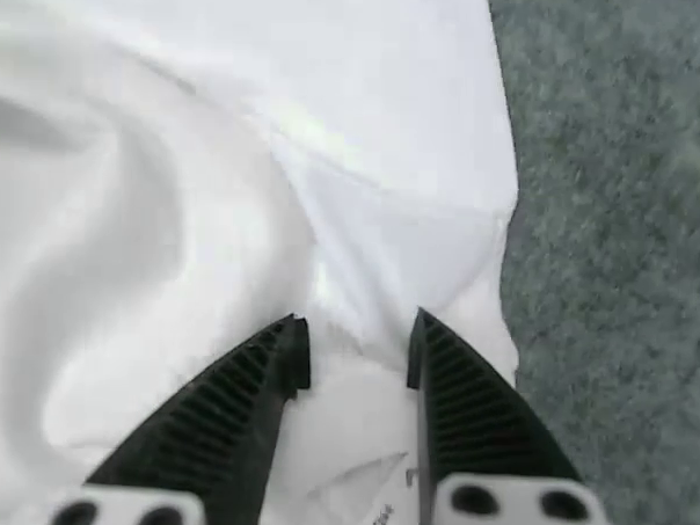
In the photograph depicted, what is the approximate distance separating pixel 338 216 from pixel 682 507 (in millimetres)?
133

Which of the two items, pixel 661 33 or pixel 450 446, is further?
pixel 661 33

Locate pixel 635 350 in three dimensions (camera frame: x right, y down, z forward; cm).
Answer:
(7.8, 2.4, 14.7)

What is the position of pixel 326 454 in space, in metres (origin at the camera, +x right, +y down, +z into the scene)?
(-0.006, 0.045, 0.124)

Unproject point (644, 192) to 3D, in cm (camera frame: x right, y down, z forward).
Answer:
(7.8, -1.9, 14.2)

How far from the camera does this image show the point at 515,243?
0.138 metres

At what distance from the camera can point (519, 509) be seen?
74 mm

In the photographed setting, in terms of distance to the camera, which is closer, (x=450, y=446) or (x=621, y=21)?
(x=450, y=446)

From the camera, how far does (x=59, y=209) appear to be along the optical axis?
4.61 inches

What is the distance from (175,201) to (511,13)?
94mm

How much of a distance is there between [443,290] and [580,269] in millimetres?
42

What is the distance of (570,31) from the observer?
0.439 ft

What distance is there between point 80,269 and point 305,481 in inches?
2.81

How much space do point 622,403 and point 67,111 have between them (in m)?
0.159

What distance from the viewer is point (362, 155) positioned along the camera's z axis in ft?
0.407

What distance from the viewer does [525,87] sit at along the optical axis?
134 millimetres

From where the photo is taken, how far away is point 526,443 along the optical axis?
88 millimetres

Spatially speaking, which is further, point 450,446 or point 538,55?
point 538,55

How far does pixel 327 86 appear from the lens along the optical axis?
122 mm

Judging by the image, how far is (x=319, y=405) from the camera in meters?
0.126
